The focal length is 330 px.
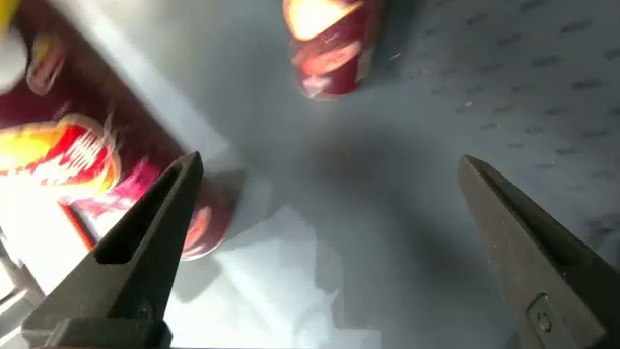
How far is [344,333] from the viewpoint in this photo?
0.246 m

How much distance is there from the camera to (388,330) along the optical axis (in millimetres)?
245

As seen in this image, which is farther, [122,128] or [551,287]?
[122,128]

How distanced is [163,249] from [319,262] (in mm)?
191

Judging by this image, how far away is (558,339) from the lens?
73mm

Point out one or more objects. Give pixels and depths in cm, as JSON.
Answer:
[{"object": "back can", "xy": [330, 43], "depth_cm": 25.5}]

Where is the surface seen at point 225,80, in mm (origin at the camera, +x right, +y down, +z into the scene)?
(-86, -96, 338)

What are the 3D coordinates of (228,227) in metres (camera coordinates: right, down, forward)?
(-0.068, 0.045, 0.280)

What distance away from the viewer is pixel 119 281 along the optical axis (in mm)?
70

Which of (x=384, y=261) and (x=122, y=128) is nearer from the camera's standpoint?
(x=122, y=128)

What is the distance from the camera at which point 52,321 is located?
62 mm

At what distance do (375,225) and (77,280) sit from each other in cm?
23.0

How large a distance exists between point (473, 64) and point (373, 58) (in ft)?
0.317

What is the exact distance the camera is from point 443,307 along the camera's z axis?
0.248 m

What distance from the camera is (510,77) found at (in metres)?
0.232

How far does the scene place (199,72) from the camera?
34.4 centimetres

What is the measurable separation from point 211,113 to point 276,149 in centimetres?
7.8

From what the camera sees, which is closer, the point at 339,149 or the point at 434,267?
the point at 434,267
